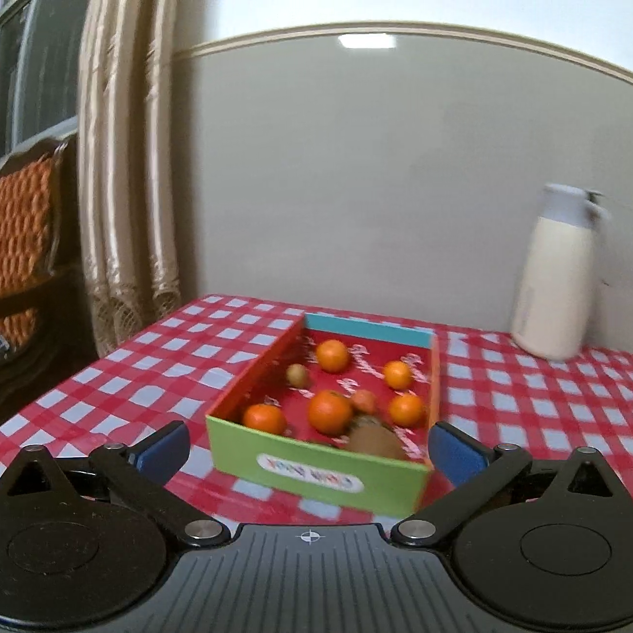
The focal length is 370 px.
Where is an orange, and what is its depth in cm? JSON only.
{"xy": [330, 412], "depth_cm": 31.5}
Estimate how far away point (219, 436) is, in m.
0.257
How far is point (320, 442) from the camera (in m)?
0.313
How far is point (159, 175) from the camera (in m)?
0.616
